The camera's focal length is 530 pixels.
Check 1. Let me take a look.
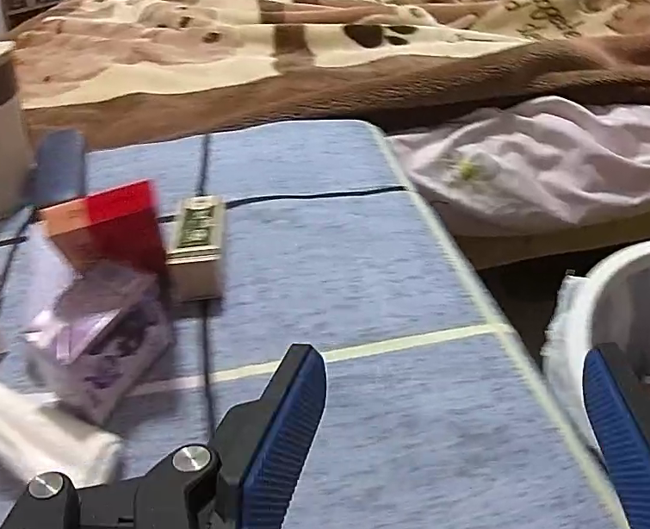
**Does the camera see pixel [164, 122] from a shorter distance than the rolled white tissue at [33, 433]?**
No

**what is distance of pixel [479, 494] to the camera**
0.205m

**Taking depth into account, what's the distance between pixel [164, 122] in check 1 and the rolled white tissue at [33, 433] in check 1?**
0.486m

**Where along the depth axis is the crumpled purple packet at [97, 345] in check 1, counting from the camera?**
0.230m

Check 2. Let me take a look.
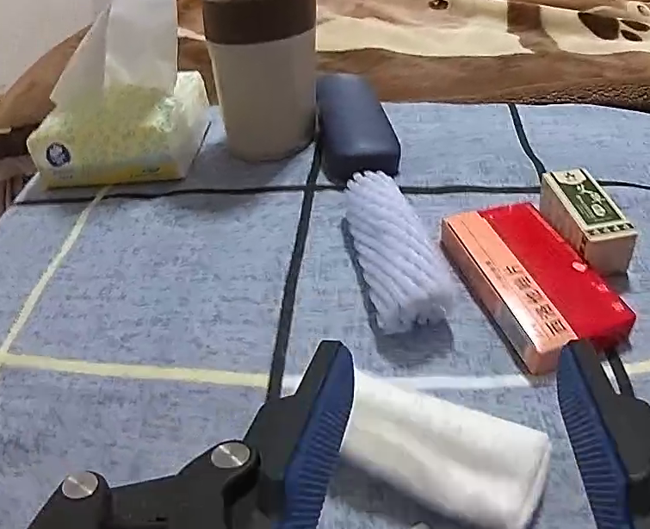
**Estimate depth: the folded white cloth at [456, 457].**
0.182m

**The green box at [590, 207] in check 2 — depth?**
0.268m

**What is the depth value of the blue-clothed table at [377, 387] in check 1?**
0.255m

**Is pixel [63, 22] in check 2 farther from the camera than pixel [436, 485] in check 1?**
Yes

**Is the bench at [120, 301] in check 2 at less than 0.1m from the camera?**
No

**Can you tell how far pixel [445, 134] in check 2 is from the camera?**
0.395m

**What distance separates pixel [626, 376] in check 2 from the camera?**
0.213m

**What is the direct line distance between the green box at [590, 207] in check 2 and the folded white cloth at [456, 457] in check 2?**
0.168m

